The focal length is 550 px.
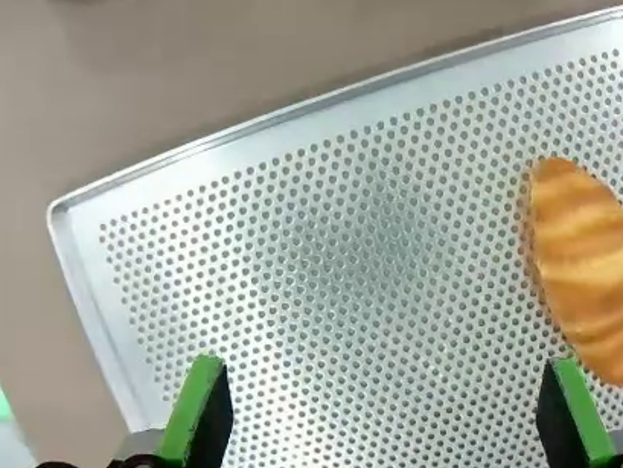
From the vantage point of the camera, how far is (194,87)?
0.33 metres

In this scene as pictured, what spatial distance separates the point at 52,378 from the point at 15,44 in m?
0.24

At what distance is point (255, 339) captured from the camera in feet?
1.11

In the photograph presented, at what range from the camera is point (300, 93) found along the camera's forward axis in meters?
0.32

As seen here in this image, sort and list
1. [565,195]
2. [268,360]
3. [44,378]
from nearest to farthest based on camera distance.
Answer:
[565,195] < [268,360] < [44,378]

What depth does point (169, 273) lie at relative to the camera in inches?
13.43

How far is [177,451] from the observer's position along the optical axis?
0.10m

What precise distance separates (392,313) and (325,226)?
0.07 metres

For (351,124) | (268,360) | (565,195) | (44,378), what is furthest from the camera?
(44,378)

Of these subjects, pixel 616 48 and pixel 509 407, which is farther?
pixel 509 407

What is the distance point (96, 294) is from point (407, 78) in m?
0.24

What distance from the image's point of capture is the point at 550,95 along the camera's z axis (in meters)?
0.30

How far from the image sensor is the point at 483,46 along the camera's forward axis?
0.957 feet

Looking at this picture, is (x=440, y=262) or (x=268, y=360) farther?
(x=268, y=360)

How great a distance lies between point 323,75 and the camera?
316mm

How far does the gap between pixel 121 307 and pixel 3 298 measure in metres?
0.10

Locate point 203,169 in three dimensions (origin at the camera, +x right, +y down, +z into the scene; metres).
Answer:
(-0.066, -0.038, 0.329)

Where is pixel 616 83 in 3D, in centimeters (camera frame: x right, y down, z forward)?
(18.6, -9.3, 29.4)

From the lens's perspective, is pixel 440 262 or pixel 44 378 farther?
pixel 44 378

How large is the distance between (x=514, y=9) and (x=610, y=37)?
0.06 m

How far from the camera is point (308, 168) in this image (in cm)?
32.2

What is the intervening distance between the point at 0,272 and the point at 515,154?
0.36m

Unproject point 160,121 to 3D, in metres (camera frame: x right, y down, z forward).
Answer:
(-0.095, -0.069, 0.331)
